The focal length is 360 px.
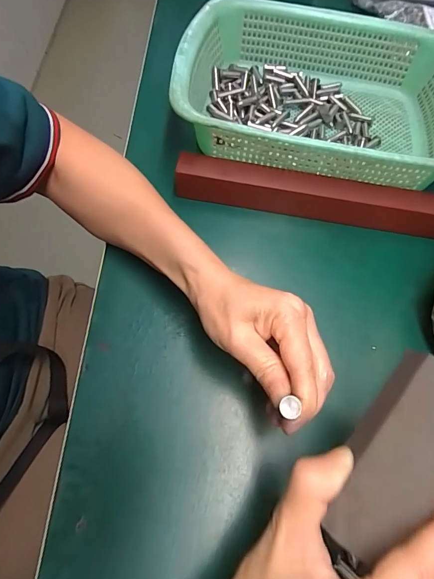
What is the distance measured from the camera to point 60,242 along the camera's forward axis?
0.56 m

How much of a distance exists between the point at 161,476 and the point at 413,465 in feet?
0.53

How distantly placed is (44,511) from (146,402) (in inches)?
10.23

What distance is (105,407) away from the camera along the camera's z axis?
27.5 centimetres

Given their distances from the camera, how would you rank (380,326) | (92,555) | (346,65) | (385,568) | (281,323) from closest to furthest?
1. (385,568)
2. (281,323)
3. (92,555)
4. (380,326)
5. (346,65)

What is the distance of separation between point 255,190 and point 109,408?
0.21 metres

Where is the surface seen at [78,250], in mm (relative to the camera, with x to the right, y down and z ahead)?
(-213, -64, 566)

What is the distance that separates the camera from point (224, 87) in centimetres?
39.6

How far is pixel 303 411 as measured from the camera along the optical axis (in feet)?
0.66

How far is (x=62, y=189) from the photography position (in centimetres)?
30.3

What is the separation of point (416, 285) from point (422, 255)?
32 mm

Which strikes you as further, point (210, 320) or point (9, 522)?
point (9, 522)

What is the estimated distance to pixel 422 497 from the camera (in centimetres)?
17.0

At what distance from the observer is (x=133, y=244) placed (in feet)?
0.94

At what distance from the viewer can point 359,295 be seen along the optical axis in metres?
0.36

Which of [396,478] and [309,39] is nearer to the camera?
[396,478]

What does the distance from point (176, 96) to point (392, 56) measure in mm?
284

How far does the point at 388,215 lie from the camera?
32.7 centimetres

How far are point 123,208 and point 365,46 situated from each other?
351 mm

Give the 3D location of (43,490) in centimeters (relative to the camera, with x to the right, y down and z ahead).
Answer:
(-19.2, 22.0, 43.9)

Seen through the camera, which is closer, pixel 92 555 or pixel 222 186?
pixel 92 555

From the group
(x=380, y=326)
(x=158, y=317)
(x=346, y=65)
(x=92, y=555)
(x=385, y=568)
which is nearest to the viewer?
(x=385, y=568)

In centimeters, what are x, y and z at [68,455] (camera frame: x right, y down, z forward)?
(-9.9, 11.0, 26.2)
